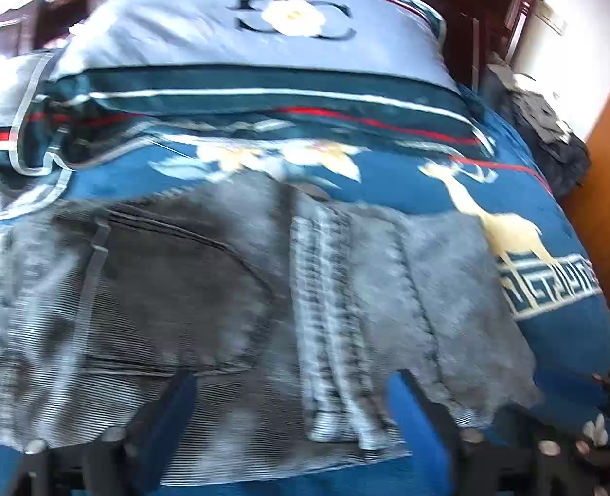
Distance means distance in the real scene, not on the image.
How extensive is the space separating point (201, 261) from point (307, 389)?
0.351ft

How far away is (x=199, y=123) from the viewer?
323 mm

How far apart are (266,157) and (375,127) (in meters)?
0.159

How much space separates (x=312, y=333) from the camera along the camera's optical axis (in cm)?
18.0

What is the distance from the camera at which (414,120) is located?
36.9 cm

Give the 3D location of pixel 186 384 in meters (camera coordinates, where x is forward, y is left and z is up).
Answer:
(0.088, 0.040, -0.045)

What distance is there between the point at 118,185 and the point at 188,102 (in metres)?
0.143

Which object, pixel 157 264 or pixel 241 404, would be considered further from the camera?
pixel 157 264

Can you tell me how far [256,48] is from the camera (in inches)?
13.29

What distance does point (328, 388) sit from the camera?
153mm

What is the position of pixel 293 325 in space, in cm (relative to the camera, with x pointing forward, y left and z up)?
(18.4, 0.7, -4.9)

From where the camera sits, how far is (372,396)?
14.4 cm

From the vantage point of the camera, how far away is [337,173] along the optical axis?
1.009 feet

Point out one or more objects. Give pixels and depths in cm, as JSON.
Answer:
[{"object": "grey-blue pillow", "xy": [246, 41], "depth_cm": 33.4}, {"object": "back pocket", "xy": [179, 274], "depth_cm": 17.6}, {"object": "grey jeans", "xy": [217, 308], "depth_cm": 17.5}]

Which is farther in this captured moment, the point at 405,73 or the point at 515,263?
the point at 405,73

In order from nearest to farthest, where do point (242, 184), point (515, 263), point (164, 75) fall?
1. point (242, 184)
2. point (515, 263)
3. point (164, 75)

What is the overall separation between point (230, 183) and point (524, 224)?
355 mm

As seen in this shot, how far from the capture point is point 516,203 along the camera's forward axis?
33.8 cm
